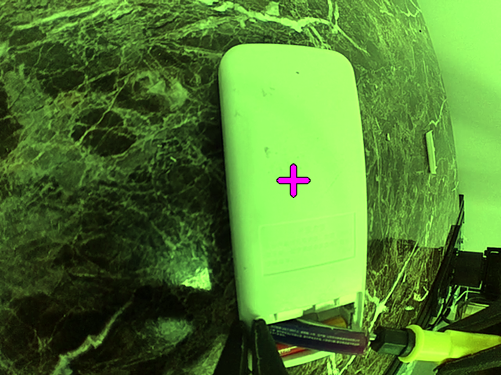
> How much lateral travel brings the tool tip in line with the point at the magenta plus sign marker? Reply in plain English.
It comes to 0.6in right.
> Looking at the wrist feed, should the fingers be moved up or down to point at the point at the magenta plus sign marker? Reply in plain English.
Shift up, then it points at the point at the magenta plus sign marker.
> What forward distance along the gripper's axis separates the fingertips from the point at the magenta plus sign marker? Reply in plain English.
Roughly 0.8in.
